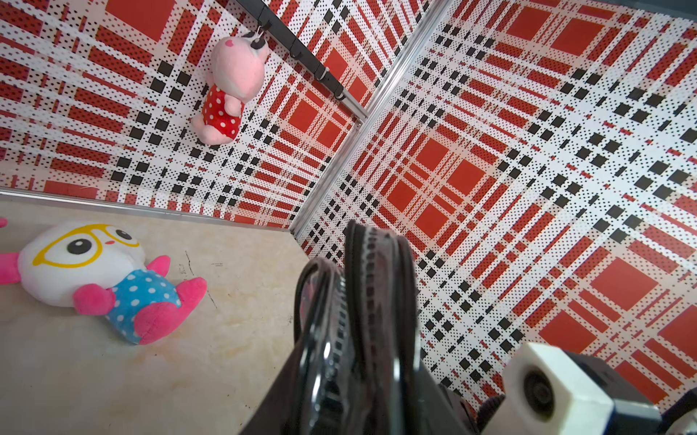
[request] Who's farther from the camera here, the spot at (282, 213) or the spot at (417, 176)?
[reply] The spot at (282, 213)
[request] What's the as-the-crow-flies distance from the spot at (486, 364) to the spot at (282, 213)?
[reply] 27.9 in
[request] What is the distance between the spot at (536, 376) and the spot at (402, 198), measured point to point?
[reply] 24.9 in
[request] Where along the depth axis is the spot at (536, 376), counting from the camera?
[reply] 4.9 in
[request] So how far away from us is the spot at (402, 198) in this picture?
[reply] 29.2 in
